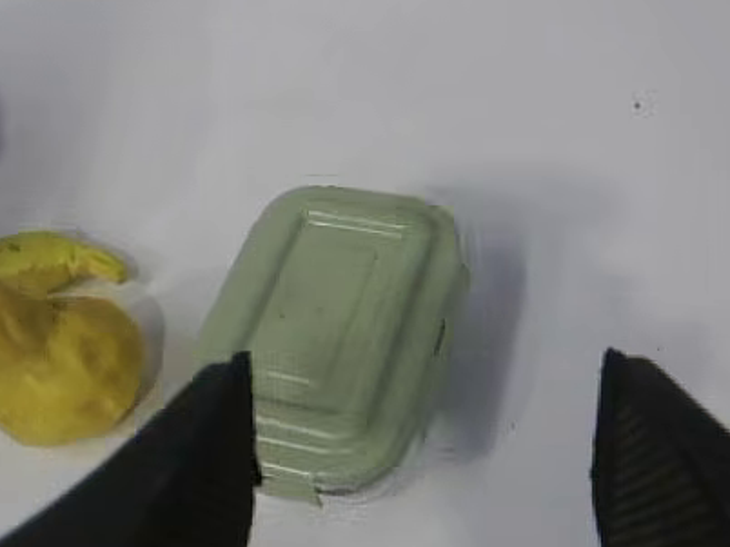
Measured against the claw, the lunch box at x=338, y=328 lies left.
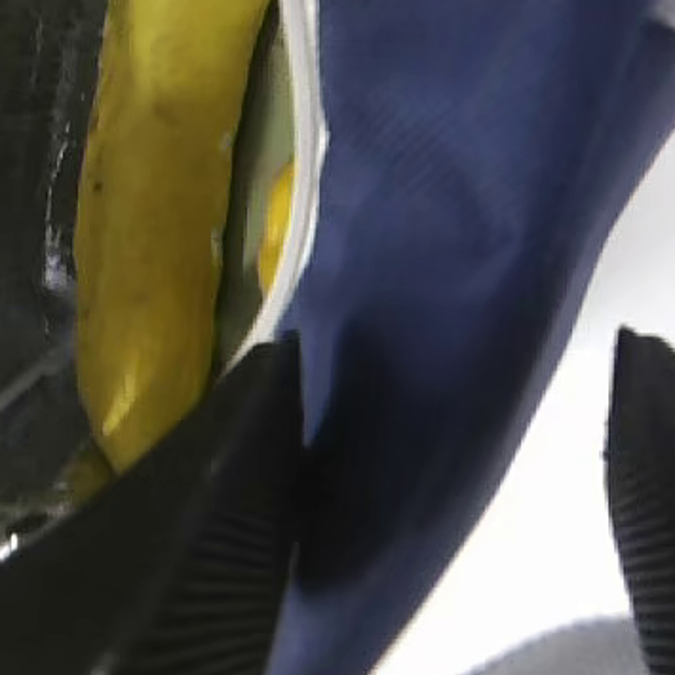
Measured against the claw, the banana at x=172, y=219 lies left.
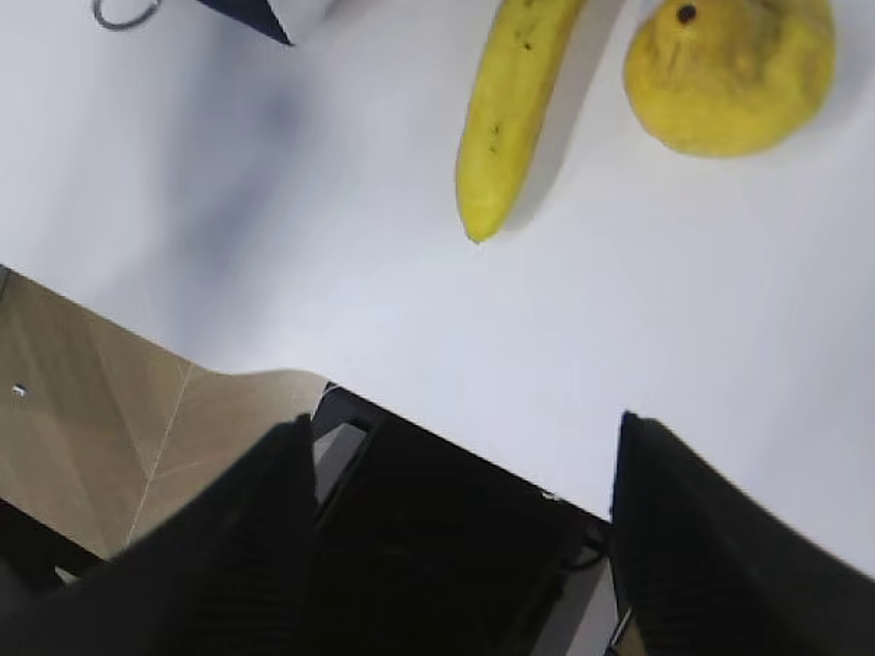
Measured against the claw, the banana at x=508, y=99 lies right.
